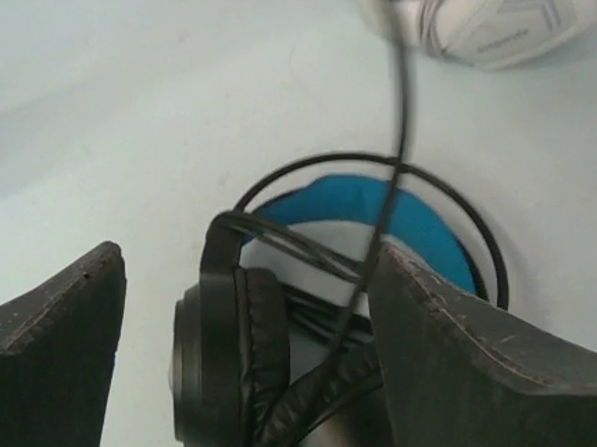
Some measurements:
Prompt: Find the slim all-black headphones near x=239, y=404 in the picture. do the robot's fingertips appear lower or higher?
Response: In the picture, the robot's fingertips appear higher than the slim all-black headphones near x=239, y=404.

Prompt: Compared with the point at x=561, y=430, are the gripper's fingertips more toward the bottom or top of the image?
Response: The gripper's fingertips are nearer the top of the image than the point at x=561, y=430.

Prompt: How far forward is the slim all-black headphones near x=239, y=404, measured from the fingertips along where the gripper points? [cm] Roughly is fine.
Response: Looking down the gripper's axis, the fingertips are behind the slim all-black headphones near x=239, y=404 by 1cm.

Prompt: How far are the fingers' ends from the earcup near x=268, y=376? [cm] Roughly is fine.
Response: The earcup near x=268, y=376 lies roughly 14cm from the fingertips.

